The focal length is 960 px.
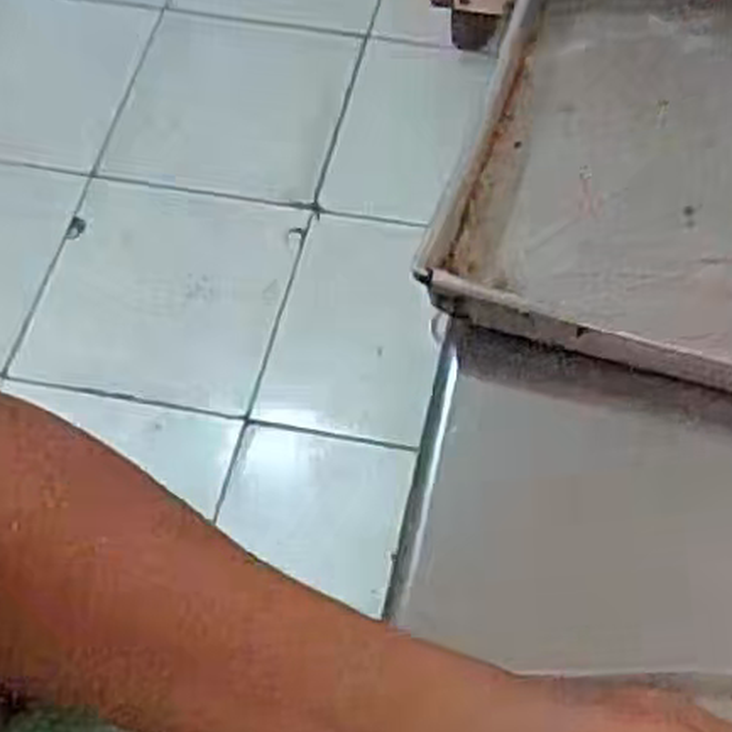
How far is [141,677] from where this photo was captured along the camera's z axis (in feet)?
0.995

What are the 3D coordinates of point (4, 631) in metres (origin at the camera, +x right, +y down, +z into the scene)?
(-0.105, 0.080, 0.294)

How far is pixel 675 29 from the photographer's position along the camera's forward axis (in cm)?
59.9

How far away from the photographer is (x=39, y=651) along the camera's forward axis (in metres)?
0.296

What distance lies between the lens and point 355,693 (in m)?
0.302

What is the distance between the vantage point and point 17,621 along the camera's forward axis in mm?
297

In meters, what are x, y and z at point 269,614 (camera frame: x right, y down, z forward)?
(-0.031, 0.083, 0.320)

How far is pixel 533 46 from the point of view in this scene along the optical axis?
0.603 meters

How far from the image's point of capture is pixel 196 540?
0.334 meters

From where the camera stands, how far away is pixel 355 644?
1.028ft

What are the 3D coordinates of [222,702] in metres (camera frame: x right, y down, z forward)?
(-0.044, 0.107, 0.304)

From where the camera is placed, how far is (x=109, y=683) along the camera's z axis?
0.985ft
